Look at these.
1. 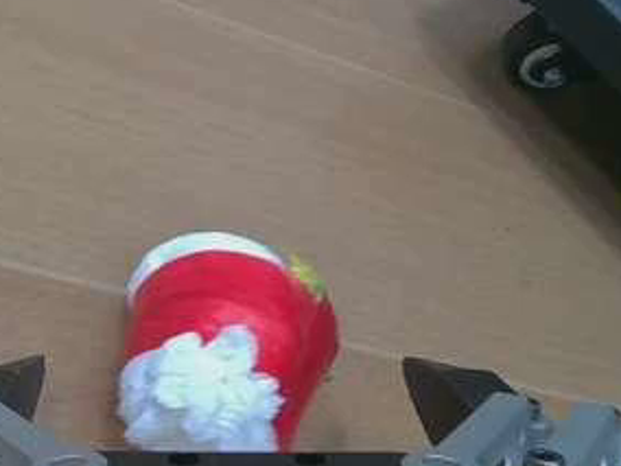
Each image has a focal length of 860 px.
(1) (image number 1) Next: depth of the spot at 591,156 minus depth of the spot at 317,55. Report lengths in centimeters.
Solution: 6.2 cm
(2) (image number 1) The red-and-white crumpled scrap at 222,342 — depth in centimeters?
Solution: 19.7 cm
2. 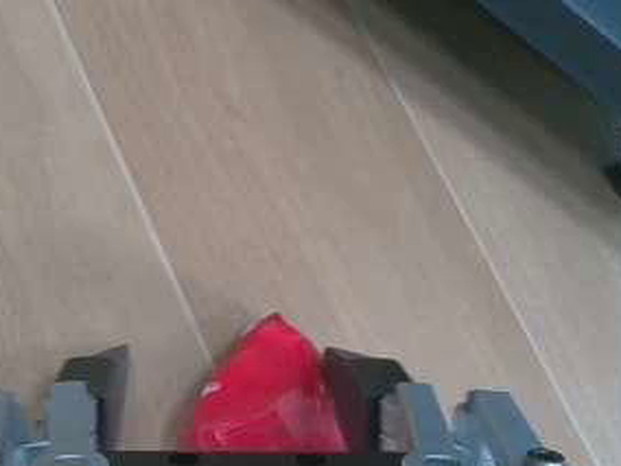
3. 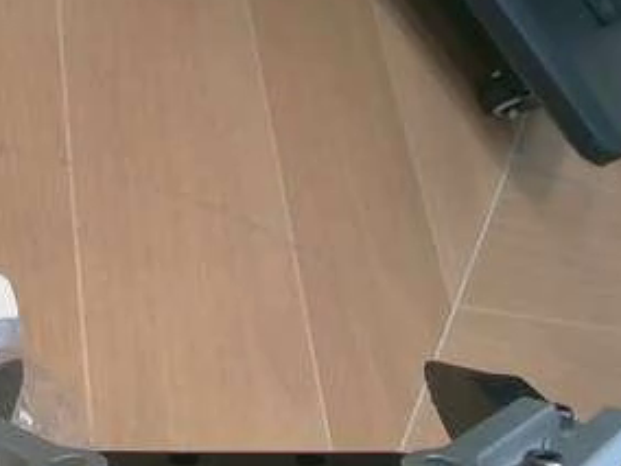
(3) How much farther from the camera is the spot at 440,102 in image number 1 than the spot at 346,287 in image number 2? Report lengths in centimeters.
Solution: 9.9 cm
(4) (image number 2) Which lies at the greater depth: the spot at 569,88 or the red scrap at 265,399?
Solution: the spot at 569,88
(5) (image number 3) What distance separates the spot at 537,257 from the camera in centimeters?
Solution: 68.2 cm
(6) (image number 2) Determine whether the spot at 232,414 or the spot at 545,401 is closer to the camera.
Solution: the spot at 232,414
